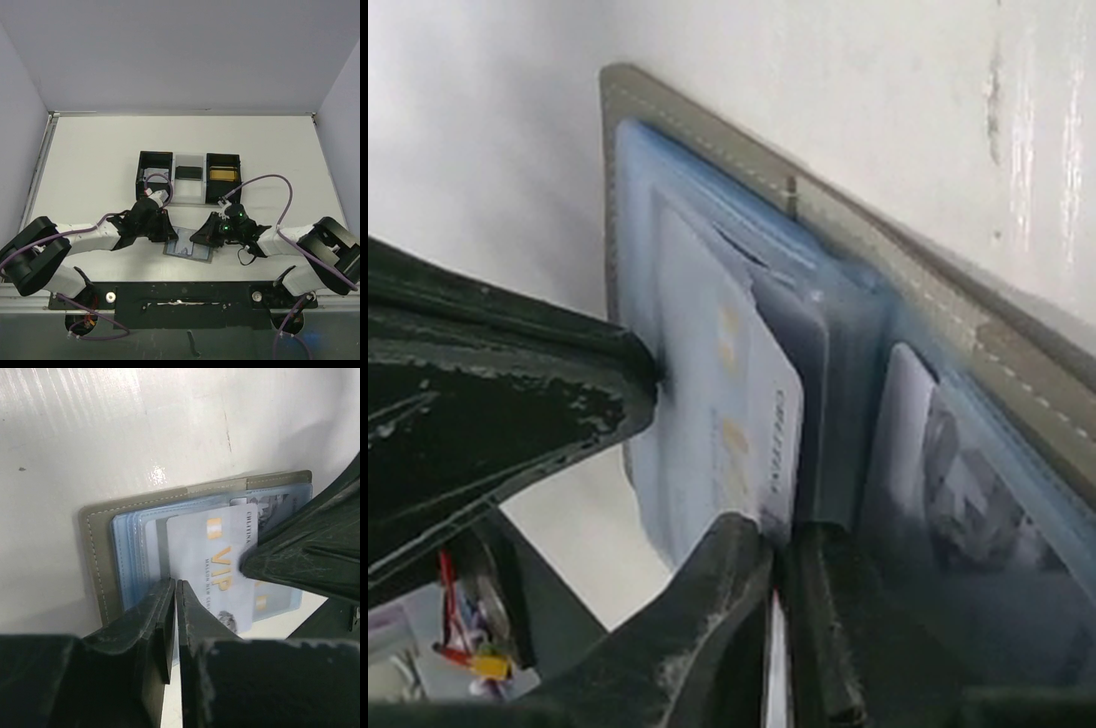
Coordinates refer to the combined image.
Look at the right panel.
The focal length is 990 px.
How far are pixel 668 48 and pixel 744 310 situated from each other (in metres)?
0.052

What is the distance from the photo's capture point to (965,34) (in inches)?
4.50

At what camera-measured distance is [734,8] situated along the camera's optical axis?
0.152 meters

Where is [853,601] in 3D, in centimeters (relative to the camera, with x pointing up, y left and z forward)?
(-2.5, -1.3, 10.1)

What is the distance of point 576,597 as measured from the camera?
1.125 feet

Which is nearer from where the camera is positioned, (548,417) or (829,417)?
(829,417)

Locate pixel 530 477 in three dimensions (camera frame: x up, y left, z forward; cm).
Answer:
(-2.2, 3.8, 19.0)

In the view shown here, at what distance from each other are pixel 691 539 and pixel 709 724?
119 millimetres

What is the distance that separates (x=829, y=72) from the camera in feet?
0.449

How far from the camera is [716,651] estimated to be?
8.8 centimetres

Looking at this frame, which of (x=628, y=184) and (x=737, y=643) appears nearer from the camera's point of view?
(x=737, y=643)

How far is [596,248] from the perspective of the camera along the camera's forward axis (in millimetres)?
225

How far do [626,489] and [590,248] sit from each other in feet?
0.229

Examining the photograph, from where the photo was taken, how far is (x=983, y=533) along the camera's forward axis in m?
0.122

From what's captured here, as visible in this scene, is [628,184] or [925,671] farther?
[628,184]

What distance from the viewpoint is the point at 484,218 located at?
0.284 metres

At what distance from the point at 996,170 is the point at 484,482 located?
0.114 metres

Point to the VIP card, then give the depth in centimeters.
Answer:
(729, 399), 16.1 centimeters
